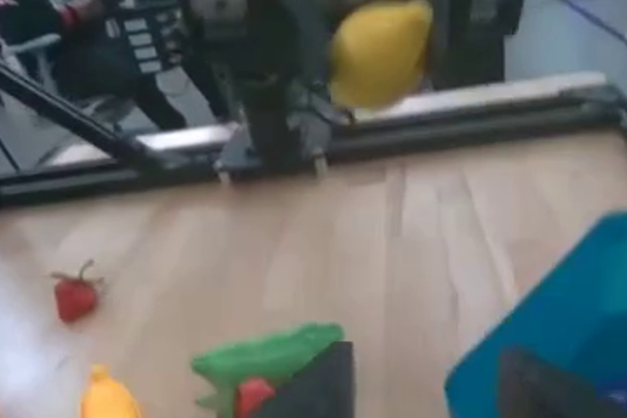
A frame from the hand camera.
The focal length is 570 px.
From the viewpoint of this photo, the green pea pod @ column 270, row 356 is 34.6 centimeters away.
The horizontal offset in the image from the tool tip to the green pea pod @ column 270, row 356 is 7.3 centimeters left.
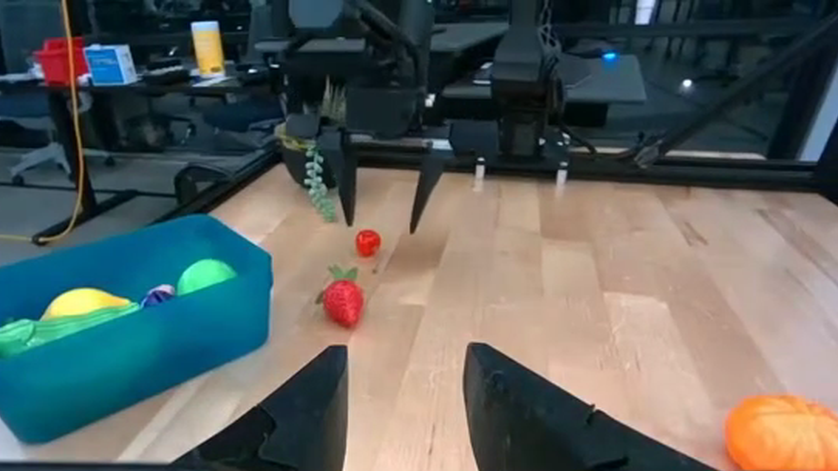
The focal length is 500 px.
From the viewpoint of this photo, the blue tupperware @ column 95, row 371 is 28.9 centimeters away.
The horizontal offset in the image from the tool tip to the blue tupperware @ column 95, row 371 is 16.0 centimeters left.
